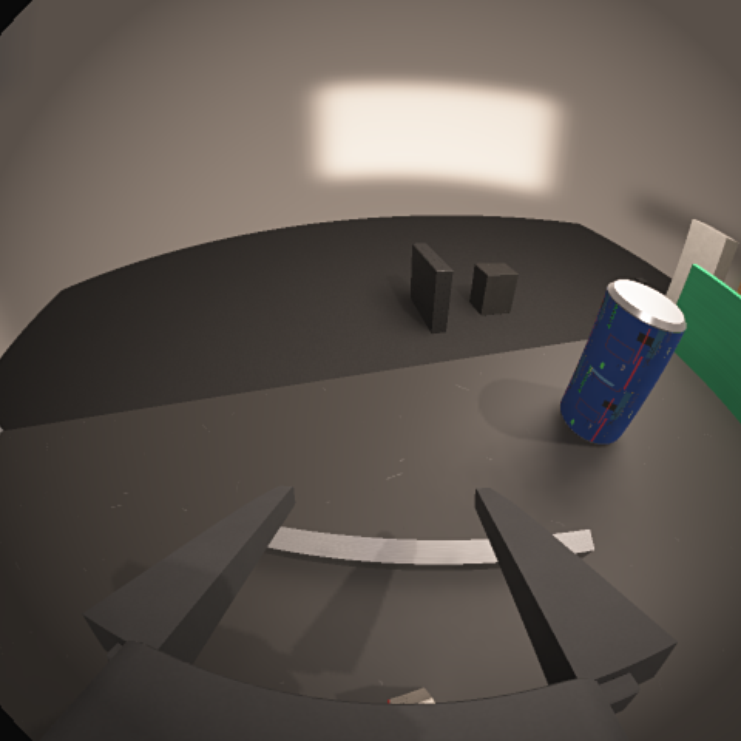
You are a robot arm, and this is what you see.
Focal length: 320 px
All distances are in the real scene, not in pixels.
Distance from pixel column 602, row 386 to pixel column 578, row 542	0.110 m
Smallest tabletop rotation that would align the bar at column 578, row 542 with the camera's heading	81 deg
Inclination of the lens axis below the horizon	41 deg
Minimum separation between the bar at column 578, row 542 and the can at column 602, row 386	0.085 m
